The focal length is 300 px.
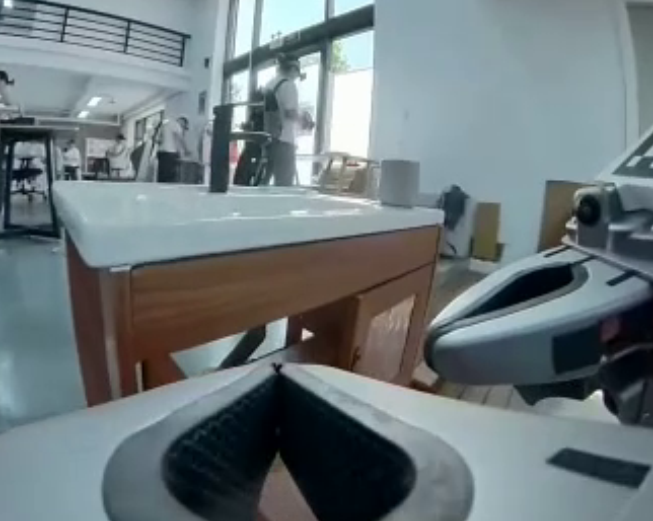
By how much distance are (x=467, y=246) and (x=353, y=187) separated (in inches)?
50.26

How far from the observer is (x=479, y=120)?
2.69m

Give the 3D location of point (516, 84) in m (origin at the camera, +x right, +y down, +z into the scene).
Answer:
(1.804, -1.540, 2.399)

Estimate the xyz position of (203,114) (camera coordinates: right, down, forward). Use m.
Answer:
(-2.422, -2.927, 5.415)

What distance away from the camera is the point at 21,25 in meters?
2.92

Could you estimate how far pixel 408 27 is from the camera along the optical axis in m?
2.82

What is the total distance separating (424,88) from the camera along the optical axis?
2911 mm

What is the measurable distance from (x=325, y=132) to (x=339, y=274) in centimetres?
406.4

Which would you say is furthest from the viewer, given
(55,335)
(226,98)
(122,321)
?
(226,98)

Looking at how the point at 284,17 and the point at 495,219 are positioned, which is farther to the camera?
the point at 284,17

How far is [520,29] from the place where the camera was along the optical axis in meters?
2.22

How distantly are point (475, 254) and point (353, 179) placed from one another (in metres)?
1.43

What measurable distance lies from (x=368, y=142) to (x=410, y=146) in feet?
1.77

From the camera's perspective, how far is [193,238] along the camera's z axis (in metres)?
0.23

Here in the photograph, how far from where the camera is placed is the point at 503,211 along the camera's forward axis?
275.6 centimetres

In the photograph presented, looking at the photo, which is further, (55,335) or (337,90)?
(337,90)

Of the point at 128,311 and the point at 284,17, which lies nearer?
the point at 128,311

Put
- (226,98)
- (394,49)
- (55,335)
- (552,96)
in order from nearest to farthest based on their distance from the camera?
(55,335) < (552,96) < (394,49) < (226,98)

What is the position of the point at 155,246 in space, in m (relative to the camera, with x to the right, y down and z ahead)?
(-0.125, -0.008, 0.205)

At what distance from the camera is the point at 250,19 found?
4.69 meters

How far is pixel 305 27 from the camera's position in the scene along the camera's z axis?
396.2 centimetres

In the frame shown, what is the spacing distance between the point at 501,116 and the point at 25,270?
12.349 ft

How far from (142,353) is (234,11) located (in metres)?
7.14
